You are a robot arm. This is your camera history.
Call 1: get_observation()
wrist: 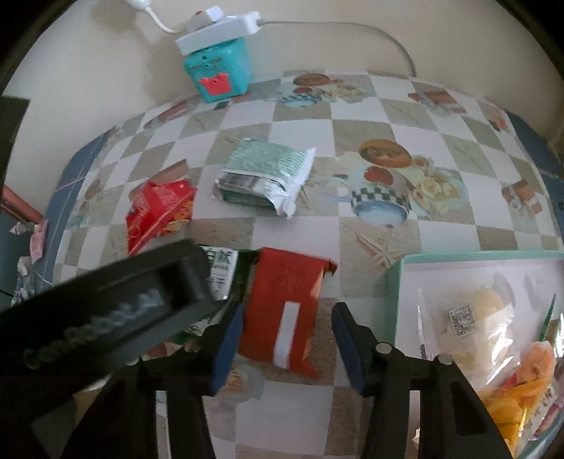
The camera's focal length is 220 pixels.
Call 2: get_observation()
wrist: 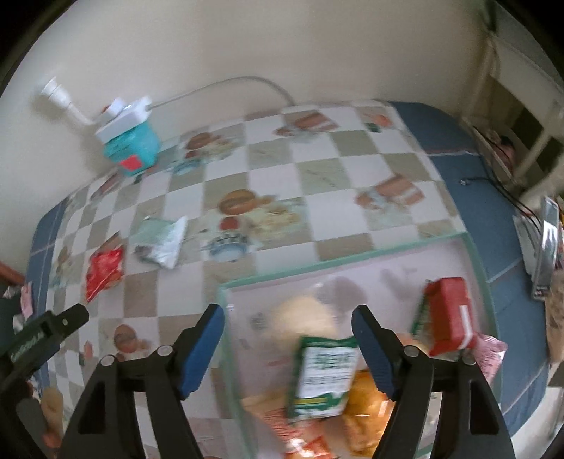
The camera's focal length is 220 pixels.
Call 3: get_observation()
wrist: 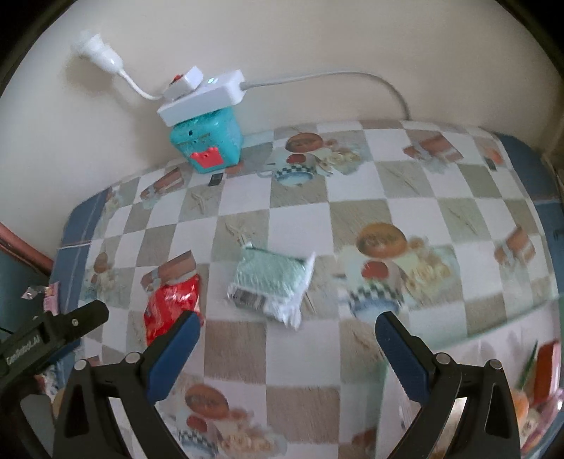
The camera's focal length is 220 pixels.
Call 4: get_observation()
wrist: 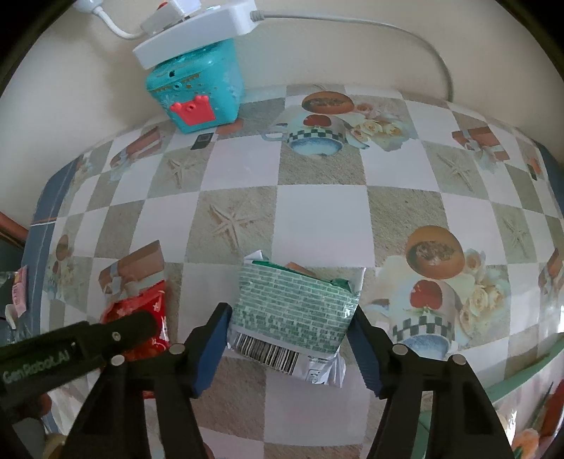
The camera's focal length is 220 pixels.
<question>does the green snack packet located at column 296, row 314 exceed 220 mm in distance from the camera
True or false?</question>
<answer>false</answer>
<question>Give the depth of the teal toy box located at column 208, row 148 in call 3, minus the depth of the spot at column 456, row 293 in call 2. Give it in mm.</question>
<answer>95 mm</answer>
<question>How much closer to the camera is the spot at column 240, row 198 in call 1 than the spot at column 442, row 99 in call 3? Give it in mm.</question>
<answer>50 mm</answer>
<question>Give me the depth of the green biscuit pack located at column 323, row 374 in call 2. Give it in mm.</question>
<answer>132 mm</answer>
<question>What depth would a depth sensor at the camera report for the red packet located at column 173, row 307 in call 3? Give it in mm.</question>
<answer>172 mm</answer>
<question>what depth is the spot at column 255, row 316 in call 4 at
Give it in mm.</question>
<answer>104 mm</answer>
